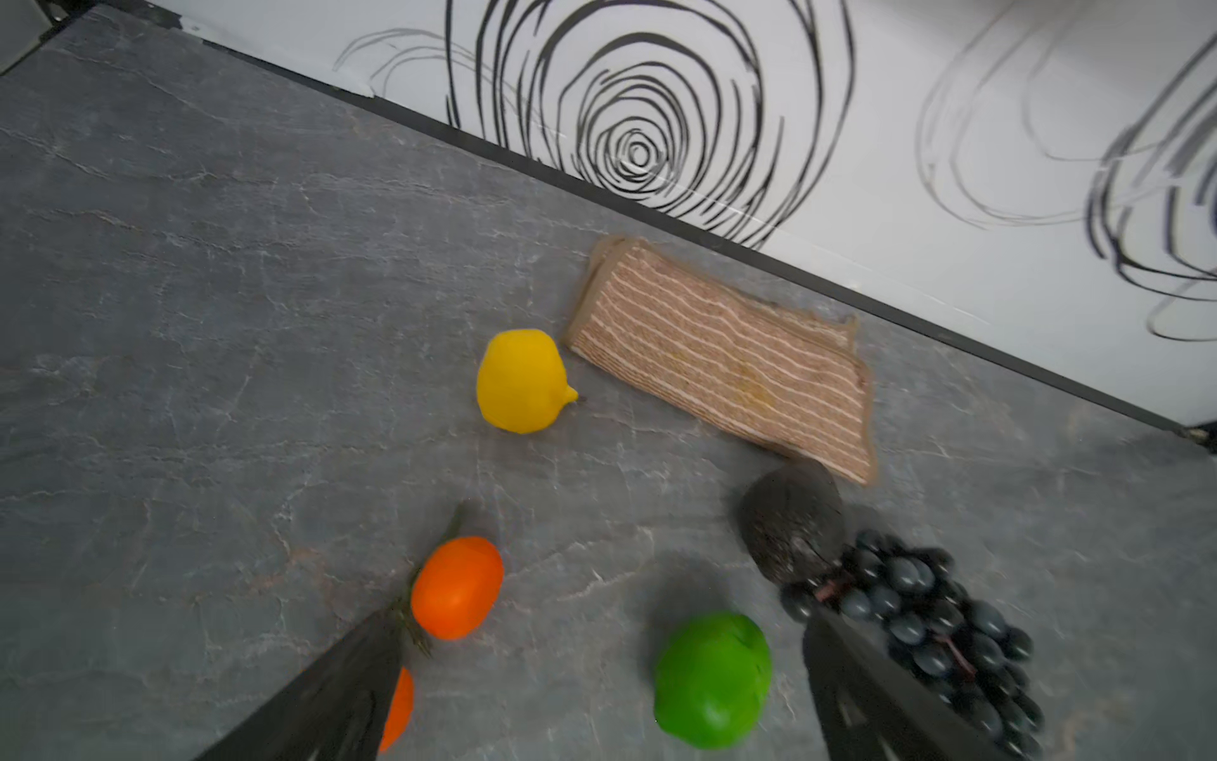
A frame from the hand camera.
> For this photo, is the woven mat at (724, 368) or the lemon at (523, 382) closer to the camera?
The lemon
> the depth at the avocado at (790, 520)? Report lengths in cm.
~23.8 cm
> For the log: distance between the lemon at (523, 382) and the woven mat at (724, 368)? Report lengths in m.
~0.162 m
